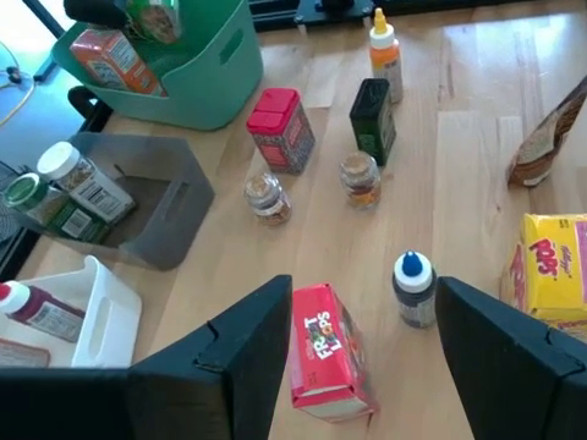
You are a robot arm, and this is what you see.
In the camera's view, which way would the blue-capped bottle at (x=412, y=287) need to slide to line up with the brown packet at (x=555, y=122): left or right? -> right
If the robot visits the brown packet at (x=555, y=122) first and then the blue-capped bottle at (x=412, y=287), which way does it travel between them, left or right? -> left
